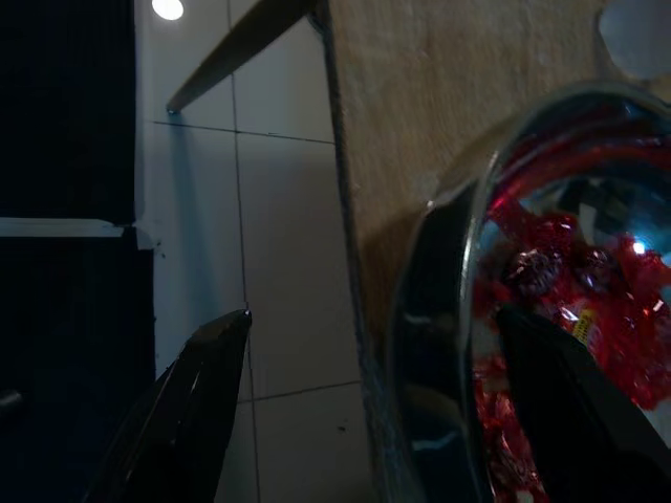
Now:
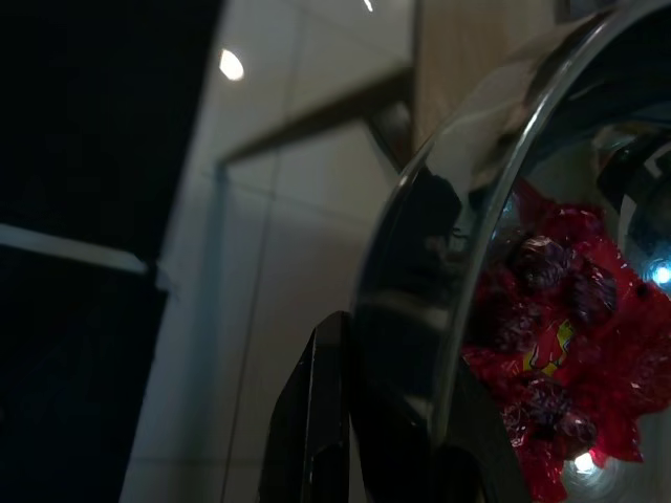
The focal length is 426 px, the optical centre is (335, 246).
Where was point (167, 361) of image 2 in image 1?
[170, 316]
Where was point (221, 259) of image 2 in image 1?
[198, 206]
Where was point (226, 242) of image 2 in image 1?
[200, 188]
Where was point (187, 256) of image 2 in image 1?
[162, 210]
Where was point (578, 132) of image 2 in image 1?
moved
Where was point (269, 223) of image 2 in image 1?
[239, 159]
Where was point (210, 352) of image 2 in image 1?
[210, 300]
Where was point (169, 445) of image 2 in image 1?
hidden
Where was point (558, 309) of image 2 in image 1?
moved
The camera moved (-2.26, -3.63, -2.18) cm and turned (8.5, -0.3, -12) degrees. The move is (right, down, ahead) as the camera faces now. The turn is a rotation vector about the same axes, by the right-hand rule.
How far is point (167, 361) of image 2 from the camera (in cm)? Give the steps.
Match in image 1: (170, 316)
Lens distortion: small
Corrected for the turn = (170, 316) rotated by (-8.5, 0.3, 12) degrees = (150, 345)
Shift in x = 150 - 167 = -17 px
Pixels from centre = 150 - 335 = -185 px
Depth = (focal length * move right - pixels from centre * move ahead) / shift = (426 * (-2.26) - (-185) * (-2.18)) / (-17) = (-962.76 - 403.3) / (-17) = -1366.06 / (-17) = 80.4 cm
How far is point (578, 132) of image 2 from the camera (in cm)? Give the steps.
Match in image 1: it moved, so can't triangulate
Depth ~ 14.4 cm
